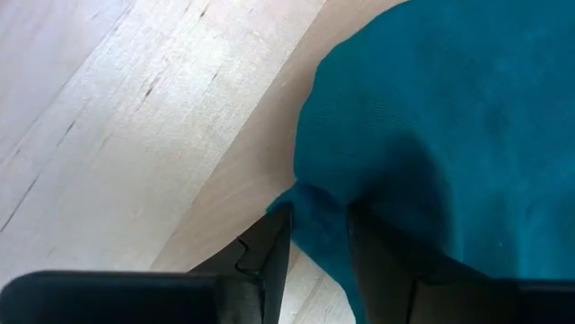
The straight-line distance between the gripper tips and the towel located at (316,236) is 1.2 cm.
